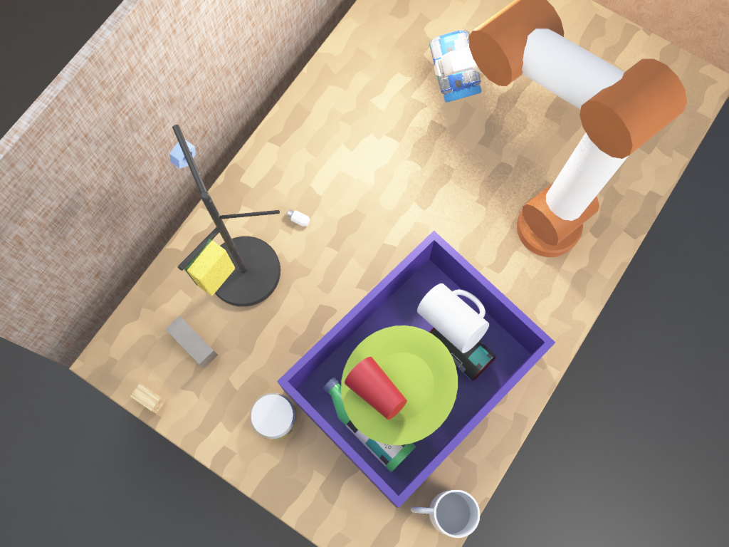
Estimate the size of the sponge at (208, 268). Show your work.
True size ≈ 7.3 cm
Edges: (196, 284), (225, 250)
Apparent size = √((225 - 196)² + (284 - 250)²) = 45 px
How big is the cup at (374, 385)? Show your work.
True size ≈ 10.8 cm
Edges: (355, 366), (399, 411)
Apparent size = √((399 - 355)² + (411 - 366)²) = 63 px
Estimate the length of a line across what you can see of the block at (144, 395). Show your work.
True size ≈ 5.7 cm
Edges: (135, 389), (160, 407)
Apparent size = √((160 - 135)² + (407 - 389)²) = 31 px
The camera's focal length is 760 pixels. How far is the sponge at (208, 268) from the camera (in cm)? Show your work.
Distance from the camera = focal length · true size / apparent size = 760 · 7.3 / 45 = 123.3 cm
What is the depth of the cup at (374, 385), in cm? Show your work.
Distance from the camera = focal length · true size / apparent size = 760 · 10.8 / 63 = 130.3 cm
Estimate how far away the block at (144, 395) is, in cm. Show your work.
Distance from the camera = focal length · true size / apparent size = 760 · 5.7 / 31 = 139.7 cm
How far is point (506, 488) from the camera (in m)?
2.00
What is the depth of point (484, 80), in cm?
165.1
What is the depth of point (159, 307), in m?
1.51
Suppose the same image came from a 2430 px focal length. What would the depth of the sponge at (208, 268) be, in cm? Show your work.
Distance from the camera = focal length · true size / apparent size = 2430 · 7.3 / 45 = 394.2 cm
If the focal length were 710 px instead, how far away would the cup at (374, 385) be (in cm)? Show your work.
Distance from the camera = focal length · true size / apparent size = 710 · 10.8 / 63 = 121.7 cm
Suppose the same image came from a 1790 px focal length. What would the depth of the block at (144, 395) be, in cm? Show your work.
Distance from the camera = focal length · true size / apparent size = 1790 · 5.7 / 31 = 329.1 cm
